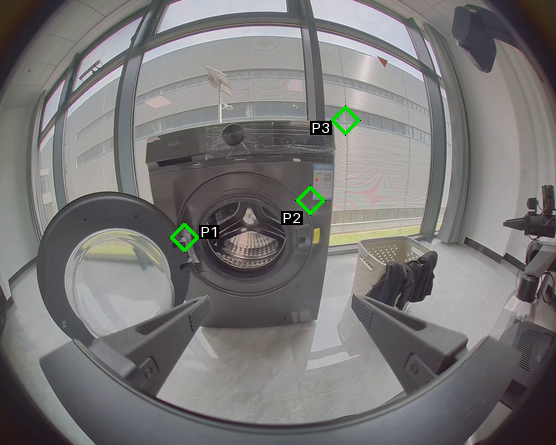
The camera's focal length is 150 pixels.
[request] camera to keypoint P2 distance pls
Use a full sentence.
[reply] From the viewpoint of this photo, keypoint P2 is 46 cm away.
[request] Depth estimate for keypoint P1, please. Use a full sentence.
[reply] Keypoint P1 is at a depth of 44 cm.
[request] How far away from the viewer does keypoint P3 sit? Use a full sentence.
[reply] The image puts keypoint P3 at a depth of 98 cm.
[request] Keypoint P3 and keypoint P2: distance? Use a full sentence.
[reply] The Euclidean distance from keypoint P3 to keypoint P2 measures 98 cm.
